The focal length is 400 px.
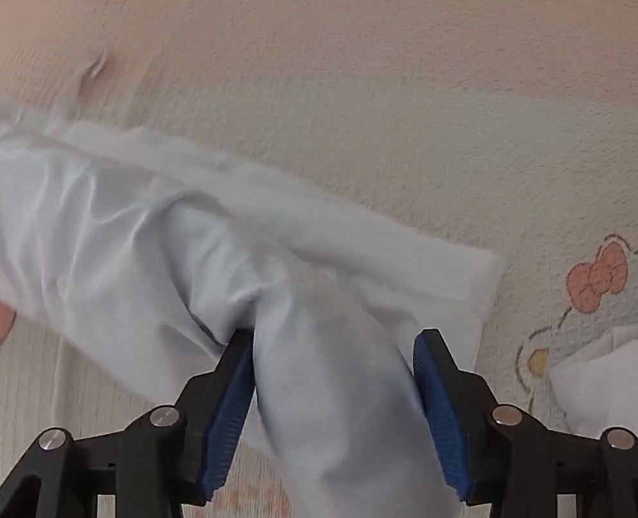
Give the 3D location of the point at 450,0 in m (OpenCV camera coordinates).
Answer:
(0.107, -0.210, 0.258)

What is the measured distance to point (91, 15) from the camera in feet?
0.87

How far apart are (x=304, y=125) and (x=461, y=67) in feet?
0.40

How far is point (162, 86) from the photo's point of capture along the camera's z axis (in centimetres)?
24.2

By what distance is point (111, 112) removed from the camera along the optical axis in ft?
0.78

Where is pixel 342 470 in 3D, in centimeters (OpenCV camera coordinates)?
(0.6, 6.0, 10.0)

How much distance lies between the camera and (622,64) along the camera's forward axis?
0.24 m

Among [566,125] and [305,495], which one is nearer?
[305,495]

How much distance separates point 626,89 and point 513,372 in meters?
0.26

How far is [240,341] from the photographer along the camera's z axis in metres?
0.10

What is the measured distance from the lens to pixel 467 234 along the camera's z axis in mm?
208

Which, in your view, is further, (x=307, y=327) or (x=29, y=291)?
(x=29, y=291)

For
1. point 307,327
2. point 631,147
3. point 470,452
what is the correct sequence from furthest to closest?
point 631,147, point 307,327, point 470,452

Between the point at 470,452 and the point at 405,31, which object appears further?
the point at 405,31

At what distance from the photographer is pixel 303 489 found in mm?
105

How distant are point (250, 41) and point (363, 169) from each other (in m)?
0.13

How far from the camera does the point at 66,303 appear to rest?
0.13m

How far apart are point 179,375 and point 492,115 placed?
23.4cm

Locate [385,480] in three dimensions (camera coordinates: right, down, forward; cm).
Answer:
(1.9, 6.7, 10.4)

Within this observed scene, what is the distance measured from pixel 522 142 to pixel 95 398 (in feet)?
1.00

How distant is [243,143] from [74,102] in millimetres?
152

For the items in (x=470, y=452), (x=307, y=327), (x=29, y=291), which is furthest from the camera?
(x=29, y=291)

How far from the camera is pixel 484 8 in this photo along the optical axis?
25.6 centimetres
